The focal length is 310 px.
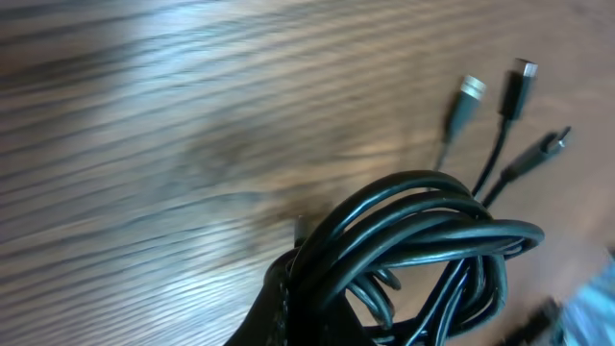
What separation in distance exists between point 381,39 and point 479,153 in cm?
15.1

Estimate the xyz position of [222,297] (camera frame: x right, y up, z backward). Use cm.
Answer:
(-4.9, -7.1, -17.8)

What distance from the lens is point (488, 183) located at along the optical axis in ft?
0.961

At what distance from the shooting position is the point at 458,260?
123mm

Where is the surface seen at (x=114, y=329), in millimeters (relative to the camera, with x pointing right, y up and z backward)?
(-95, -76, -151)

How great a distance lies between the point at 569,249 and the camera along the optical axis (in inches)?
19.33

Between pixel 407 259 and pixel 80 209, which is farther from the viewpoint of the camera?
pixel 80 209

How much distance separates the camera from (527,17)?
241 mm

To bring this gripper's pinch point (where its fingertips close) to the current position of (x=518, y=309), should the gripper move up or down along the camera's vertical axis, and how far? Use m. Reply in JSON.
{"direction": "down", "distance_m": 0.169}

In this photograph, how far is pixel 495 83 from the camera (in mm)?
248

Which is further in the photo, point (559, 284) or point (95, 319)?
point (559, 284)

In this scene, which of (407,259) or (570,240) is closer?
(407,259)

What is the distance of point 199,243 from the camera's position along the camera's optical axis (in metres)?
0.160

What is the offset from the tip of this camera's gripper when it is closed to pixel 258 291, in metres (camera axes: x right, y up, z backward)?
(-0.030, -0.038, -0.095)

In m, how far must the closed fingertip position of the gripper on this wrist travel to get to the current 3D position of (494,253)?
0.069

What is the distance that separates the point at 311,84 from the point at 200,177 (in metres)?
0.074

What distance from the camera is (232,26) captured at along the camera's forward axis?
13.5 cm

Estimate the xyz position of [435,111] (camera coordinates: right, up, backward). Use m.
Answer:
(0.090, 0.044, -0.221)

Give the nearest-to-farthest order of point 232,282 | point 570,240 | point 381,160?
point 232,282, point 381,160, point 570,240

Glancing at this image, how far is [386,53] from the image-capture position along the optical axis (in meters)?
0.182

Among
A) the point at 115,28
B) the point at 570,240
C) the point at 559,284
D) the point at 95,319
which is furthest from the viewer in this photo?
the point at 559,284

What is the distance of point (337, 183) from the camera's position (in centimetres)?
19.5

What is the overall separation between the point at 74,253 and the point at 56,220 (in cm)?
1.7

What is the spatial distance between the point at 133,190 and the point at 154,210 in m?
0.013

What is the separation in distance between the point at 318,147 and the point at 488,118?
16.7cm

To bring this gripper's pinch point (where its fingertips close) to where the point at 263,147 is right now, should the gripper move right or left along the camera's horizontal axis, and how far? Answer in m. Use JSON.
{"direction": "left", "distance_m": 0.022}

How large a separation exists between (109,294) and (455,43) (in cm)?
24.9
